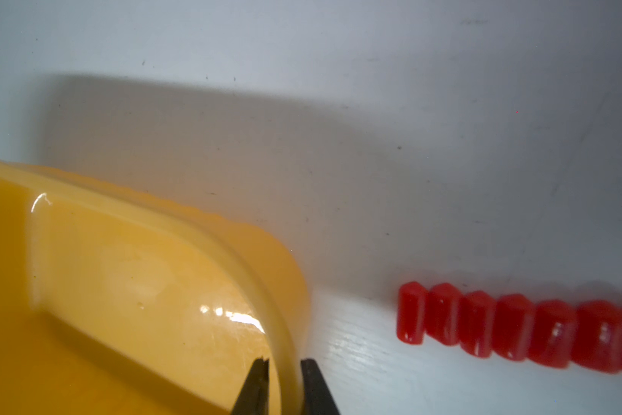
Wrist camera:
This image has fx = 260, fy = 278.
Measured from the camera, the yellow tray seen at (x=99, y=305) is 7.3in away.
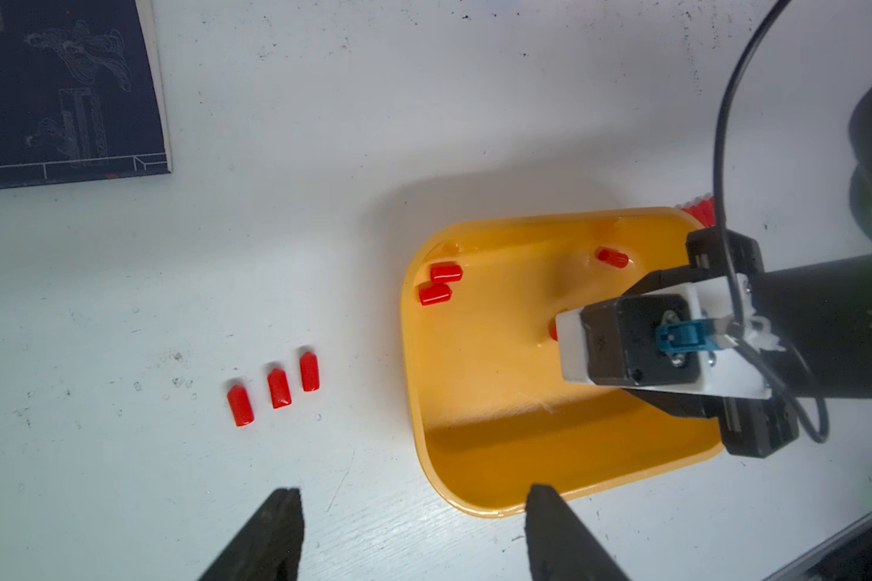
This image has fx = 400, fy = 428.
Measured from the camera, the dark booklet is 9.3in away.
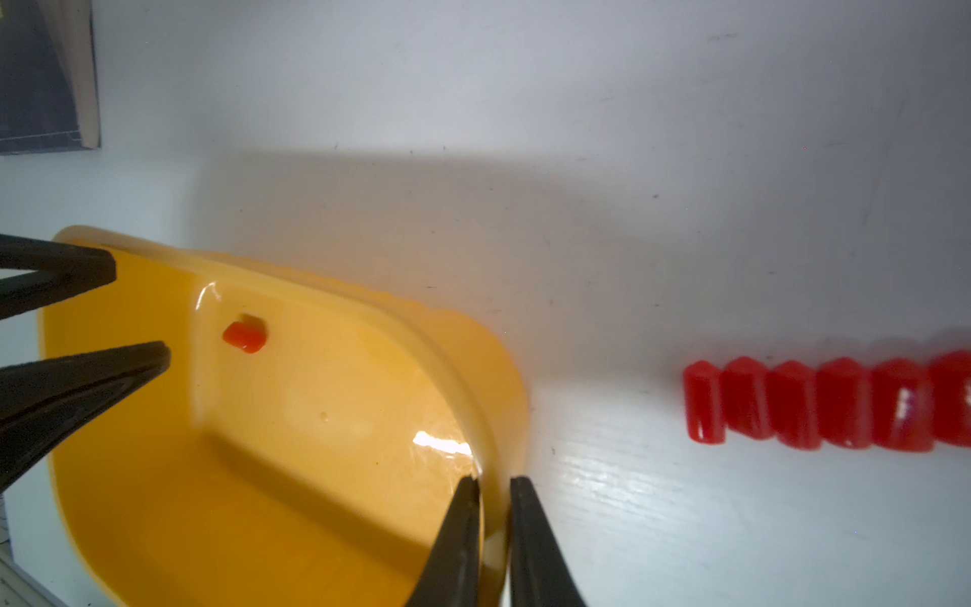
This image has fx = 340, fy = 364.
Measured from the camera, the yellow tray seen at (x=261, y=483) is 7.8in away.
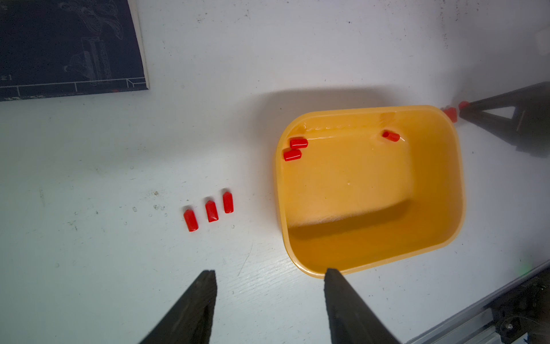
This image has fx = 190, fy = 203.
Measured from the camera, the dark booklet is 7.9in away.
